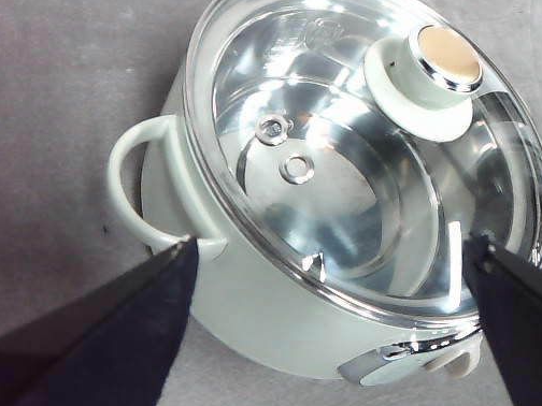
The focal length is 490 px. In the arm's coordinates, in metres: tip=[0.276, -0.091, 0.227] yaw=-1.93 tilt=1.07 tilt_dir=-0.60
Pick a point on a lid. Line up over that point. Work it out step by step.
Lid: at (360, 140)
Spot straight below the gripper: (184, 405)
Gap right in the picture ≈ 0.100 m
Gap up in the picture ≈ 0.199 m
Picture right, in the arm's axes = (cos(yaw), sin(yaw)) = (cos(-1.93), sin(-1.93)) = (-0.352, -0.936)
Picture up, in the arm's axes = (-sin(yaw), cos(yaw)) = (0.936, -0.352)
Move = gap right × picture right + gap up × picture up = 0.100 × (-0.352, -0.936) + 0.199 × (0.936, -0.352) = (0.151, -0.164) m
New position = tip + move = (0.276, -0.091) + (0.151, -0.164) = (0.427, -0.255) m
Length of the move = √(0.151² + (-0.164)²) = 0.223 m
Lined up to begin with (within 0.02 m)? 0.223 ≥ 0.02, so no
